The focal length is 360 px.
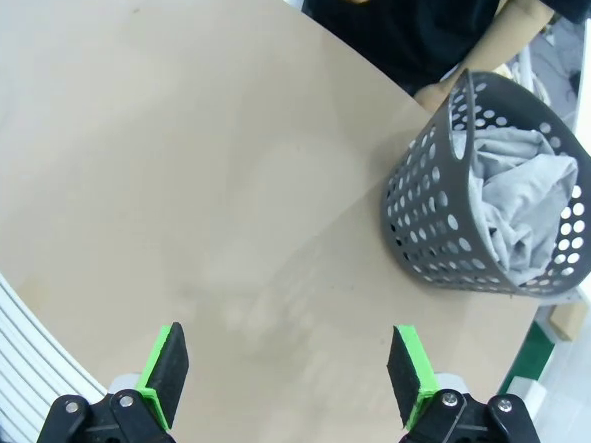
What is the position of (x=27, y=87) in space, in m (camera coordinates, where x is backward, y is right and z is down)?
(-0.403, -0.392, -0.201)

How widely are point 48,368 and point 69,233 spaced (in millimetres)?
166

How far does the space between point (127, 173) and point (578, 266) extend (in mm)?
541

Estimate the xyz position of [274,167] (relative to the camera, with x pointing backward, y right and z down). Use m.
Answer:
(-0.452, -0.026, -0.068)

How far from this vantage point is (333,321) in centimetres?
42.2

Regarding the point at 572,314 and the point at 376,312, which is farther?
the point at 572,314

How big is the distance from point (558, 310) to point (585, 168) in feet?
4.099

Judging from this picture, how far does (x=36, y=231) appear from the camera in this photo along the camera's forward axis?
36.7 centimetres

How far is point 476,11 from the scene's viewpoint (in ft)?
1.351

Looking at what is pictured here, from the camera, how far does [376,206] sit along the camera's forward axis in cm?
46.9

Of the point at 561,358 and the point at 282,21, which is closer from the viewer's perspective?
the point at 282,21

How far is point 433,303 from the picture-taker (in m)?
0.457

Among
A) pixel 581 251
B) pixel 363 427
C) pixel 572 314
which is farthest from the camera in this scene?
pixel 572 314

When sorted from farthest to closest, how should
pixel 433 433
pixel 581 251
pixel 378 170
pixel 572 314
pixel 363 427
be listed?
pixel 572 314, pixel 378 170, pixel 363 427, pixel 581 251, pixel 433 433

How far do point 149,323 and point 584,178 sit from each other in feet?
1.730

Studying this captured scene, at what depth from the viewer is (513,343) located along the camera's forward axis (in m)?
0.475

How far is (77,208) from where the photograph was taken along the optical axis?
0.386 m

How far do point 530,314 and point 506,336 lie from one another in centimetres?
6.8

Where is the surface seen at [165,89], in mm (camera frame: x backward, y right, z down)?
(-447, -174, -179)

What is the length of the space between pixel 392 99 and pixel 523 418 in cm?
51.5

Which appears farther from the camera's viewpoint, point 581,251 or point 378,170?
point 378,170

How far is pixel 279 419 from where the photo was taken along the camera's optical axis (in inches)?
15.01

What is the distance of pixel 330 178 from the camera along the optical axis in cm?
46.5
